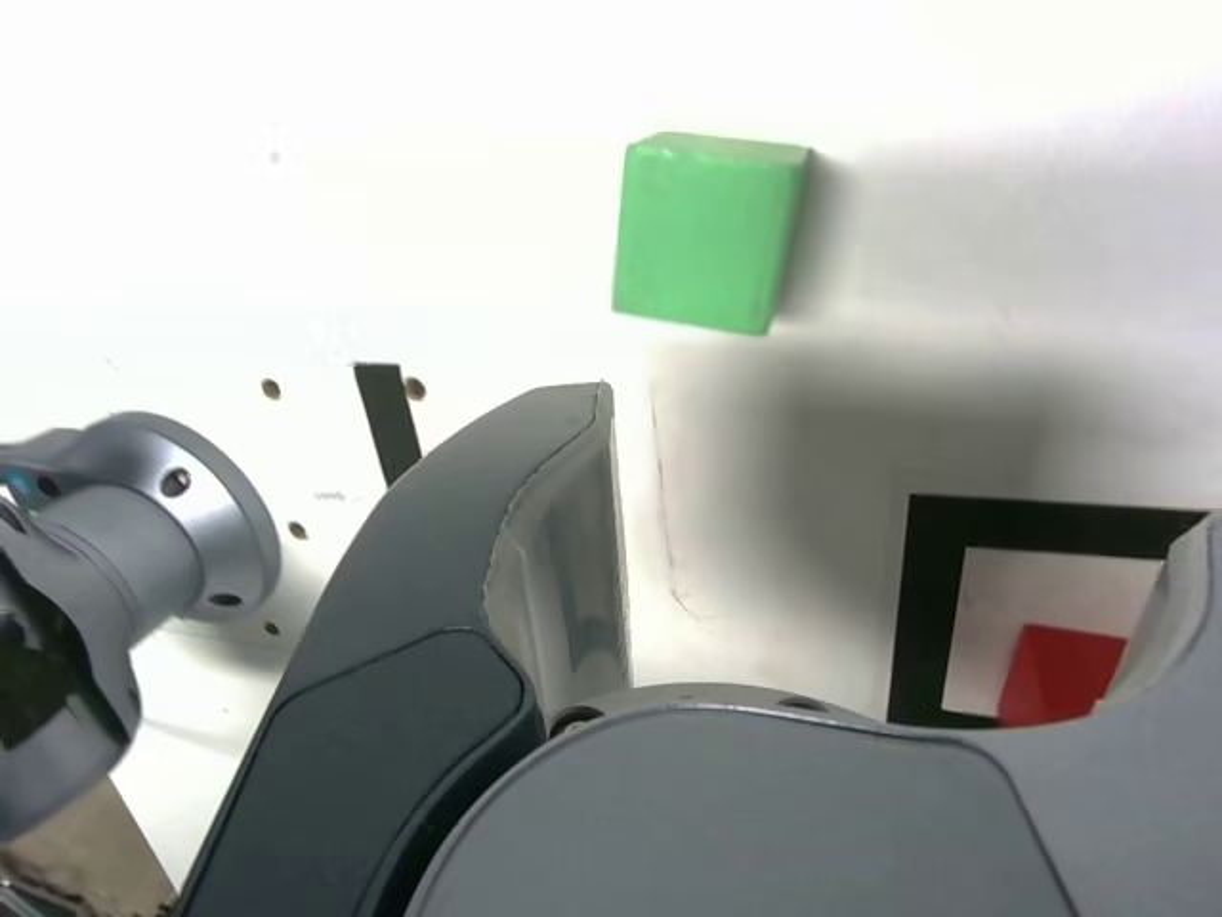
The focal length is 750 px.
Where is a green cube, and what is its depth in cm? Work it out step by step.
Location: (711, 201)
Endpoints: (621, 221), (788, 241)
Size in pixels = sqrt((788 - 621)**2 + (241 - 221)**2) = 168 px
Real size ~ 3.9 cm
Distance = focal length * real size / size in pixels = 750 * 3.9 / 168 = 17.4 cm
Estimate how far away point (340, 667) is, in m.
0.073
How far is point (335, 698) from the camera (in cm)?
7.1
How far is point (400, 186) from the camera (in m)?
0.232
